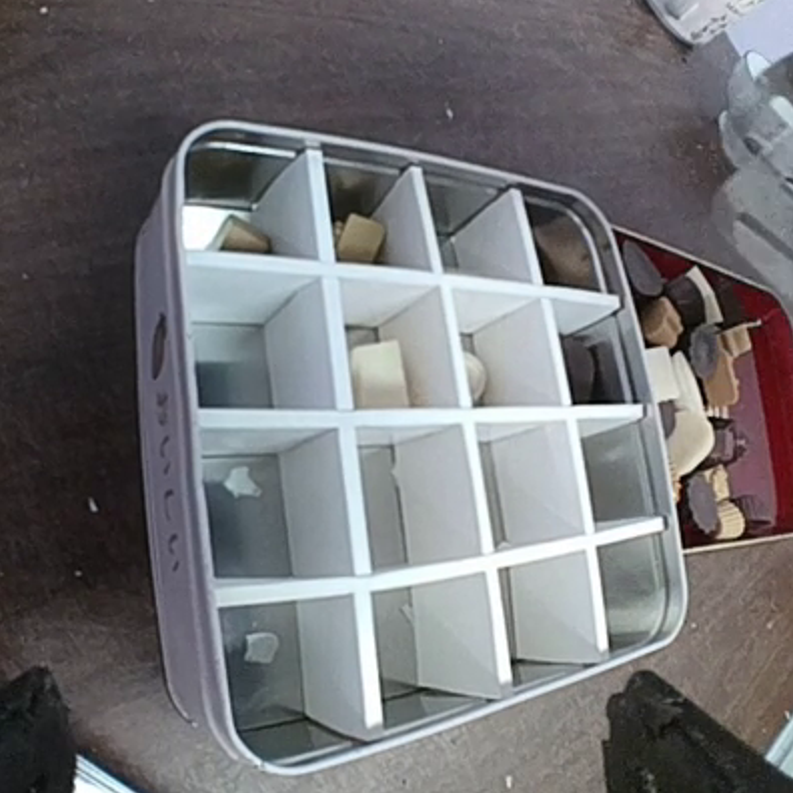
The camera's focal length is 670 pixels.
Prompt: Answer left or right: which side of the hand is the white fragment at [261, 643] on in the photo? Return JSON.
Response: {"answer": "left"}

Prompt: Is the white fragment found to the left or right of the red tray at [777, 469] in this wrist-cam image? Return JSON.
Response: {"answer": "left"}

Prompt: When the white fragment is moved over to the red tray at [777, 469], does it end up farther from the camera or closer to it? Return JSON.
Response: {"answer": "farther"}

